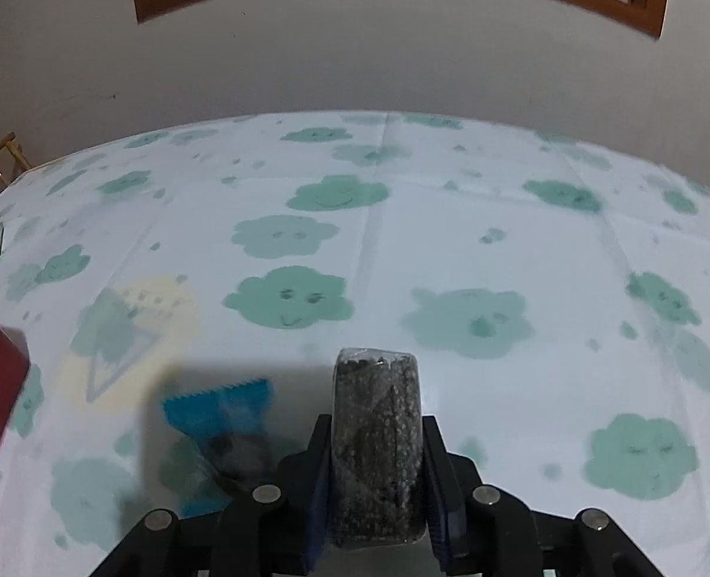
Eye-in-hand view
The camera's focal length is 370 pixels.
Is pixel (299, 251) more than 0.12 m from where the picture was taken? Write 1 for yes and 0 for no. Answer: 1
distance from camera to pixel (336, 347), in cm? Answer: 16.3 cm
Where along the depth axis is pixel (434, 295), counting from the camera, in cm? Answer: 18.3 cm
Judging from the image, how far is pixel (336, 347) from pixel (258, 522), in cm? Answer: 10.4 cm
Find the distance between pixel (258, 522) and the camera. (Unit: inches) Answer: 2.4 in
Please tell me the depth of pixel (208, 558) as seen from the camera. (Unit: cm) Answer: 5.9 cm
